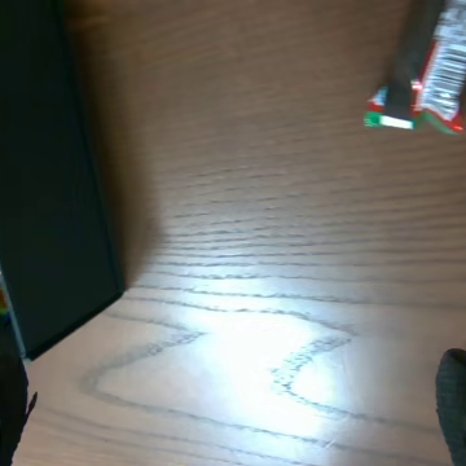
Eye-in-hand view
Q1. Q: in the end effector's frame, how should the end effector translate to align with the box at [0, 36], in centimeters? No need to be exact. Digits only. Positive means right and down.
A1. (-10, -7)

